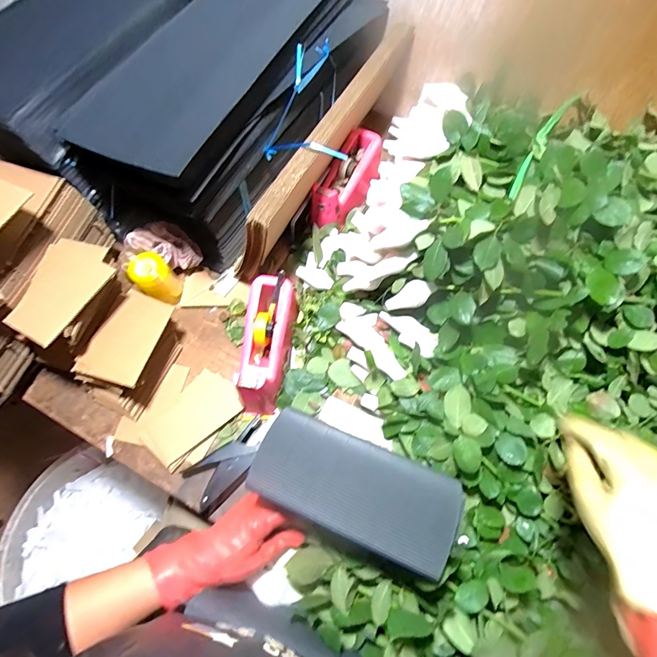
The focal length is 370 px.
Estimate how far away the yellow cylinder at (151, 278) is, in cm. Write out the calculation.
Endpoints: (132, 256), (178, 302)
Physical size: about 11.6 cm
Size in the image = sqrt((178 - 132)^2 + (302 - 256)^2) = 65 px
Distance from the camera = focal length * physical size / size in the image = 370 * 11.6 / 65 = 66.0 cm
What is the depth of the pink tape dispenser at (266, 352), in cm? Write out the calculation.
Endpoints: (280, 271), (260, 415)
Physical size: about 22.7 cm
Size in the image = sqrt((280 - 260)^2 + (415 - 271)^2) = 145 px
Distance from the camera = focal length * physical size / size in the image = 370 * 22.7 / 145 = 57.9 cm
